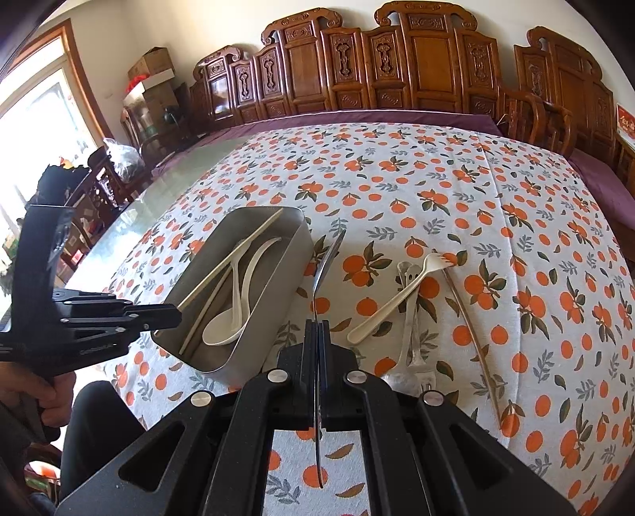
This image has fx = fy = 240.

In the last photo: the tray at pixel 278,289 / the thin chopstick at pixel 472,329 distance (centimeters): 19
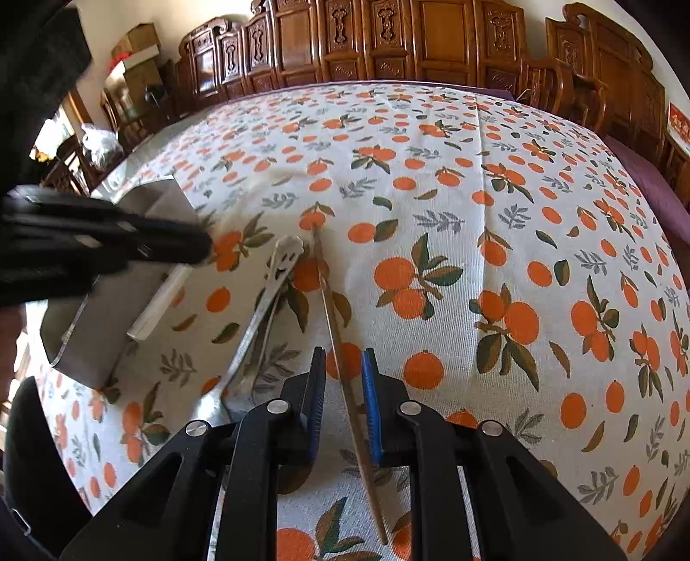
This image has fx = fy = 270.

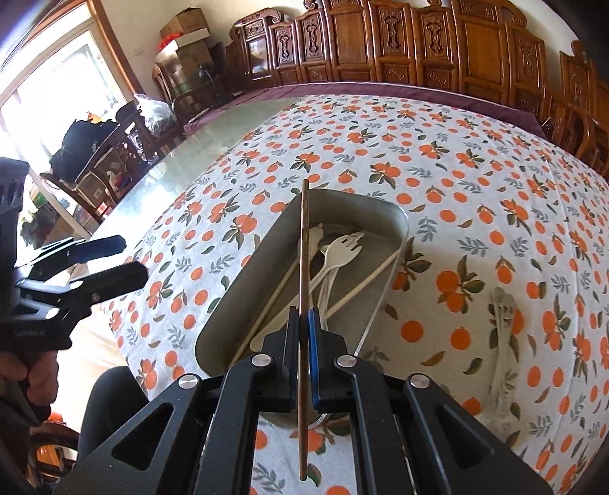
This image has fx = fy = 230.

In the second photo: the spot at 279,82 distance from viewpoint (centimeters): 105
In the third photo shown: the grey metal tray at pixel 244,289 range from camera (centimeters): 21
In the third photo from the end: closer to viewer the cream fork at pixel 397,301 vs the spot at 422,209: cream fork at pixel 397,301
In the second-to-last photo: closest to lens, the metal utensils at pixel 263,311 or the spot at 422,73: metal utensils at pixel 263,311
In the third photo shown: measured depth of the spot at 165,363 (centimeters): 23
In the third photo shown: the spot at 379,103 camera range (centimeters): 48
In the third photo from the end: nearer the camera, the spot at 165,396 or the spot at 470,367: spot at 470,367
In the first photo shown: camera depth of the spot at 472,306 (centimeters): 21
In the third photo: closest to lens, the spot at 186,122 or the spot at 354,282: spot at 354,282
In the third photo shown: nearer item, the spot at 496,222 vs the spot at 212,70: spot at 496,222
